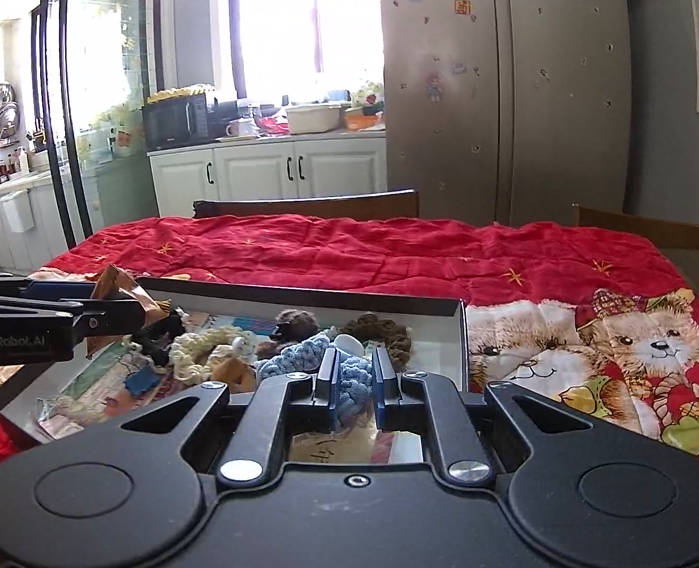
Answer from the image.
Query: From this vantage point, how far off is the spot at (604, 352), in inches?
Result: Around 10 inches.
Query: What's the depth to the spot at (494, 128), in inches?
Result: Approximately 46 inches.
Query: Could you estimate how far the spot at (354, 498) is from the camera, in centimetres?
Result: Around 5 centimetres.
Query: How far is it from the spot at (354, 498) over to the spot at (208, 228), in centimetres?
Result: approx 59 centimetres
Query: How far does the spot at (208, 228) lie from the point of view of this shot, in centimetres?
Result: Estimated at 59 centimetres.
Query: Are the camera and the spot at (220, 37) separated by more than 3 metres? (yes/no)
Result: no
